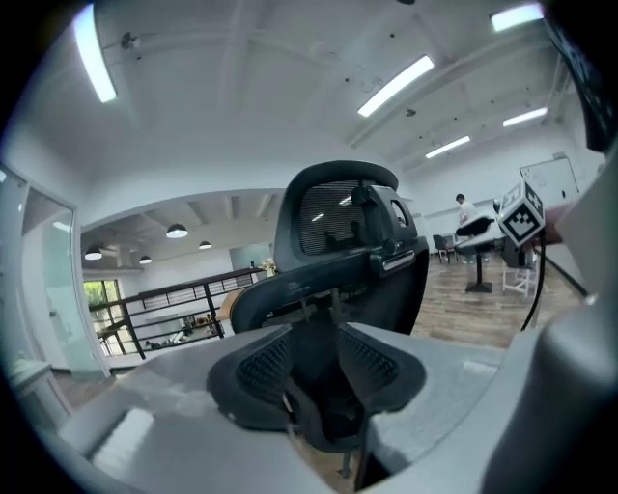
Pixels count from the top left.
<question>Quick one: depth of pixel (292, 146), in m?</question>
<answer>Estimated at 2.356 m.</answer>
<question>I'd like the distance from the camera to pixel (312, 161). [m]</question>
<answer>I'd say 2.566 m.</answer>
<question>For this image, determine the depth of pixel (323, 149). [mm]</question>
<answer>I'd say 2654 mm.</answer>
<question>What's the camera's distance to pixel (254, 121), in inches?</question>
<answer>Around 77.0 in.</answer>
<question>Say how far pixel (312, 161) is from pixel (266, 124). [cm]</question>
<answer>Approximately 108.1 cm.</answer>
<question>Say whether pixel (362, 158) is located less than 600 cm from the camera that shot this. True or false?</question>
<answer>True</answer>
